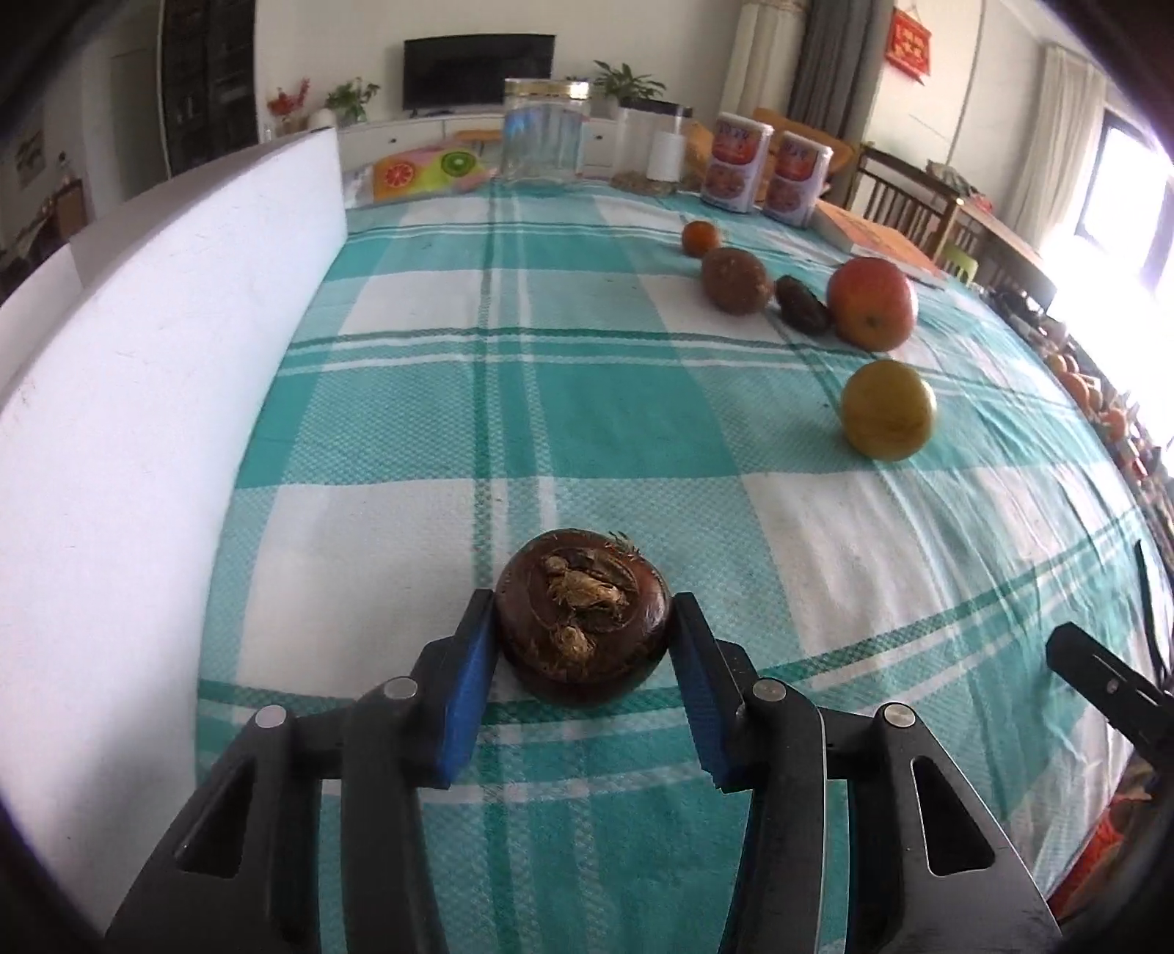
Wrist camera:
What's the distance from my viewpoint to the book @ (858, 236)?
I'd say 41.9 centimetres.
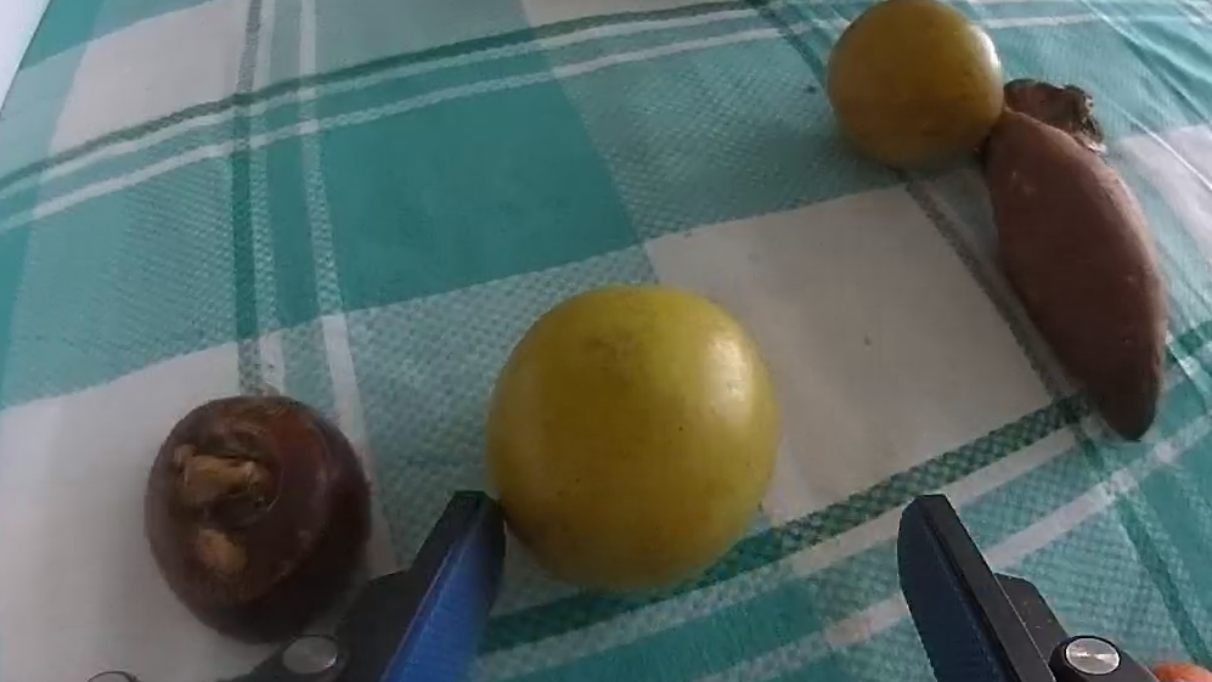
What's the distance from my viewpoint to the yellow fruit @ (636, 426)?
I'd say 10.8 centimetres.
